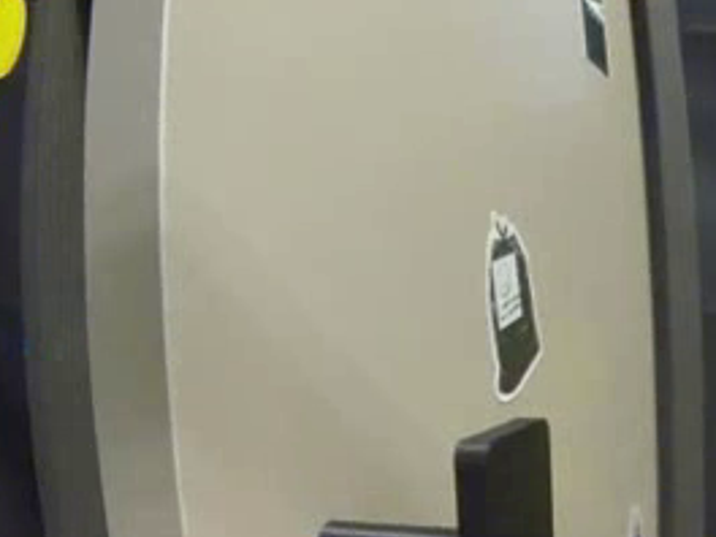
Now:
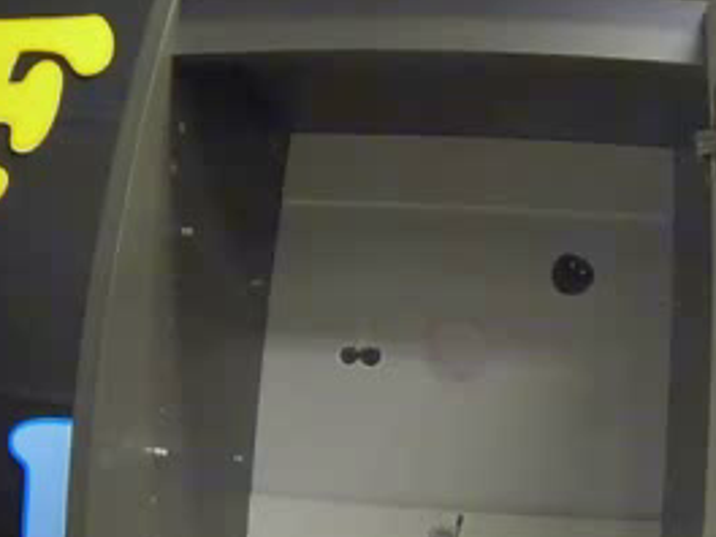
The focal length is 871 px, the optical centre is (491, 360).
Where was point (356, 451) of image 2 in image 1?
hidden
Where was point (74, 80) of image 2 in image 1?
[33, 7]
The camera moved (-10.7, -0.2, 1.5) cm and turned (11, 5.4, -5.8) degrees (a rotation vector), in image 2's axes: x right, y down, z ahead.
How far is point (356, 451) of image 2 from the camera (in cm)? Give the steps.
In image 1: hidden, so can't triangulate
Depth by eye ≈ 72.8 cm
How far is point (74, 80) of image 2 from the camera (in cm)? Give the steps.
In image 1: (33, 7)
Lens distortion: too large to triangulate
Depth by eye ≈ 85.7 cm
